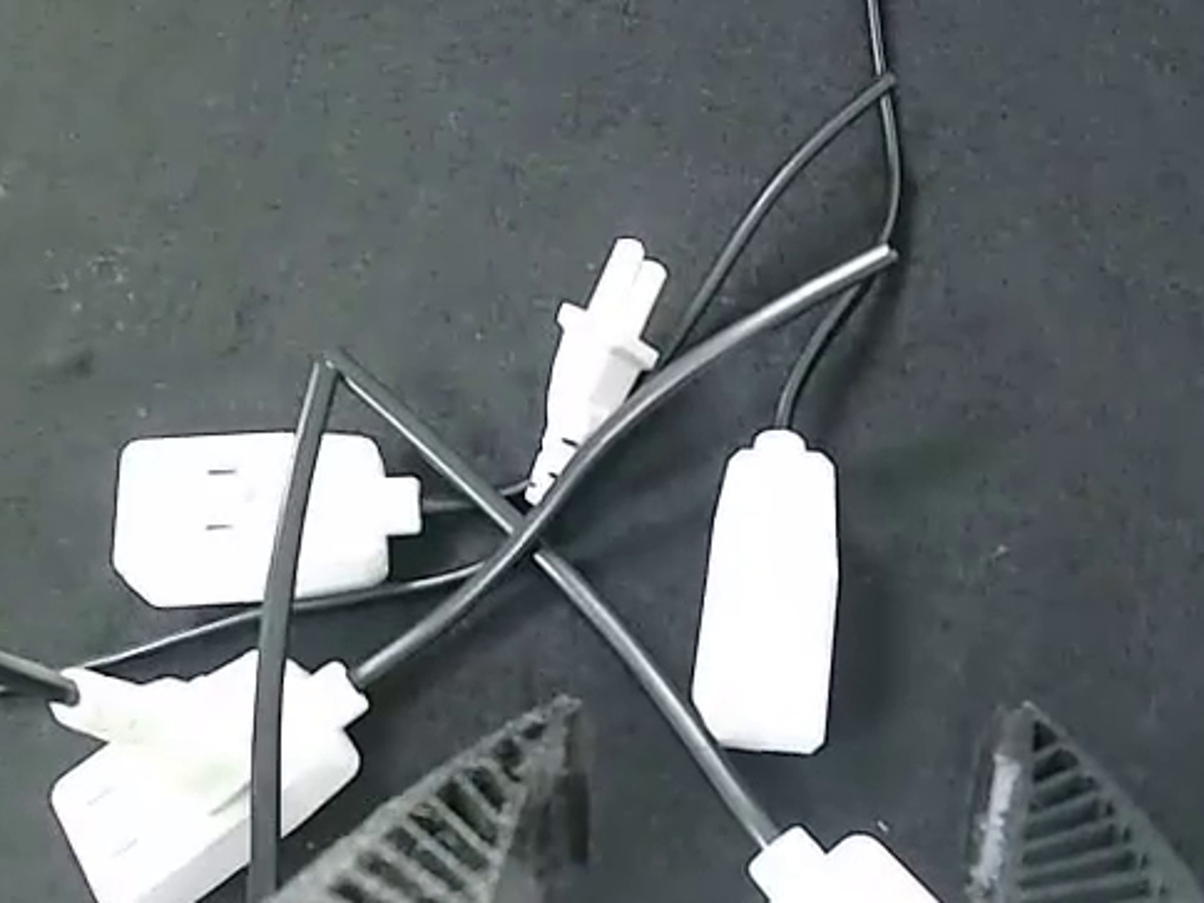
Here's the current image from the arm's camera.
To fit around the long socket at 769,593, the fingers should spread 2.3 cm.
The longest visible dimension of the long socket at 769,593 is 5.7 cm.
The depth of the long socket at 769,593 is 18.7 cm.
